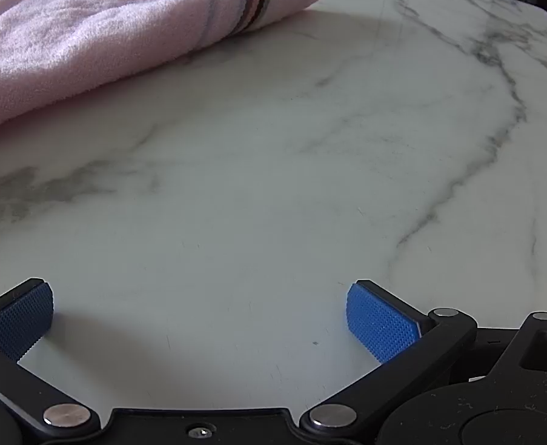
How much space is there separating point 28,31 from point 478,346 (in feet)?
0.958

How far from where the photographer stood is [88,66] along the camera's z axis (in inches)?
8.48

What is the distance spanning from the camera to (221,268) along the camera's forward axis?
169 millimetres

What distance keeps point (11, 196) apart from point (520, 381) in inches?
7.78

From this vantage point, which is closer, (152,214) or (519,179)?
(152,214)

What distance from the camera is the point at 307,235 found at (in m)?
0.185

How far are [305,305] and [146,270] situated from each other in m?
0.060

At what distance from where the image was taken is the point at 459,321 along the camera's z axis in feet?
0.294

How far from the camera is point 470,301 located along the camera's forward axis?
0.562 ft

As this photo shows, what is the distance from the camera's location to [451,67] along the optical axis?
31.5 cm

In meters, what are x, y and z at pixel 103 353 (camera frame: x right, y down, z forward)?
(-0.055, 0.044, 0.138)

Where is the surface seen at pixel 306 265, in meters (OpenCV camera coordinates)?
(0.013, 0.017, 0.175)

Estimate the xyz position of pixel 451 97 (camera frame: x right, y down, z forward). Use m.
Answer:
(0.123, -0.080, 0.282)

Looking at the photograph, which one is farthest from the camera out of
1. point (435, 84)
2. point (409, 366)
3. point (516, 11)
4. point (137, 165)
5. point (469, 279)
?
point (516, 11)

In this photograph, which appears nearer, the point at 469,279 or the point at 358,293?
the point at 358,293

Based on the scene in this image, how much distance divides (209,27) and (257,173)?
123 millimetres

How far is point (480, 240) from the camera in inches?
7.68

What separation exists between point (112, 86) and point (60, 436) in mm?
231

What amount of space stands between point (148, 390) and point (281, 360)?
0.044 metres

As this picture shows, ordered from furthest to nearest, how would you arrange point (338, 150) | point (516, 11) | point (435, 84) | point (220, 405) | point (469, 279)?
point (516, 11)
point (435, 84)
point (338, 150)
point (469, 279)
point (220, 405)

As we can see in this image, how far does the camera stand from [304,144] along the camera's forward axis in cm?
22.6

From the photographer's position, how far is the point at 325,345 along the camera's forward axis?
15.2 cm

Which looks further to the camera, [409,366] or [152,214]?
[152,214]
